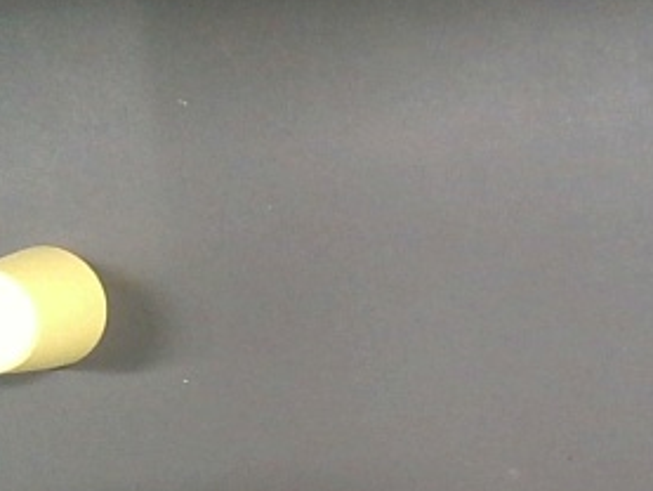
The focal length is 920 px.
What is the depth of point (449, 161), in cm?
55.9
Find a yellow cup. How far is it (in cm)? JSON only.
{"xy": [22, 312], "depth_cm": 48.8}
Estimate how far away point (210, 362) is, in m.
0.575
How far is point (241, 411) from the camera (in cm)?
58.0
